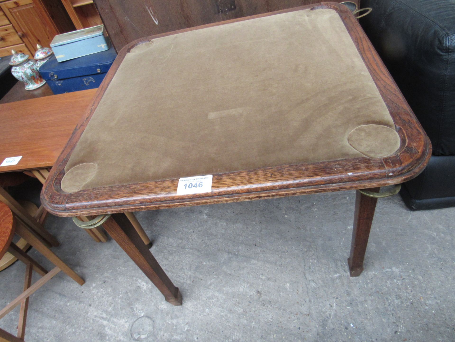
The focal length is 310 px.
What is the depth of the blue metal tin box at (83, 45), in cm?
198.1
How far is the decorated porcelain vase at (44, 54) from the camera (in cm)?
212.5
